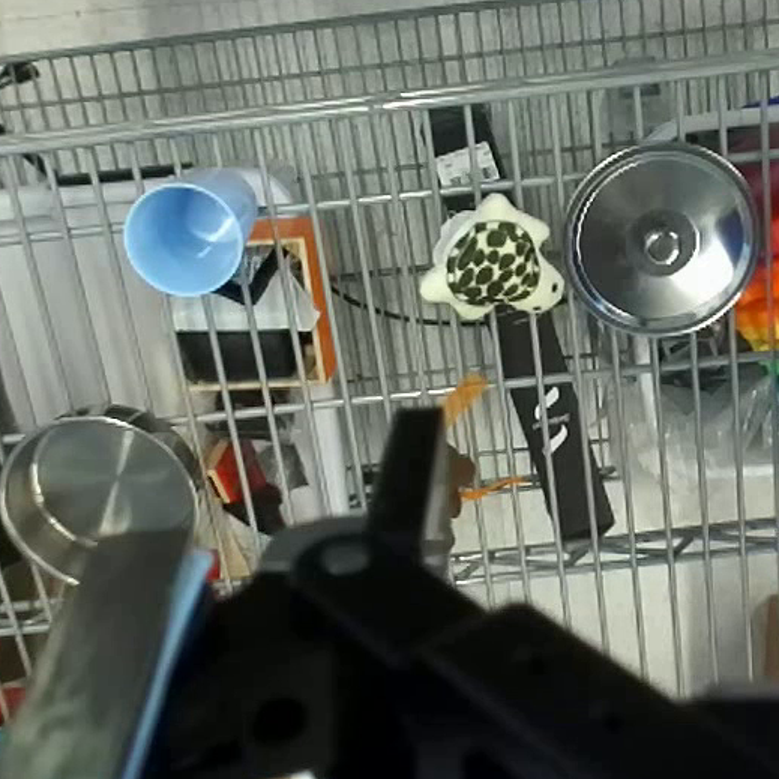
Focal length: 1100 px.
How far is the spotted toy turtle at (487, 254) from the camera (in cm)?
52.5
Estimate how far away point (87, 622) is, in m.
0.10
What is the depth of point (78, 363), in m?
1.00
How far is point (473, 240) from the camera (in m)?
0.52
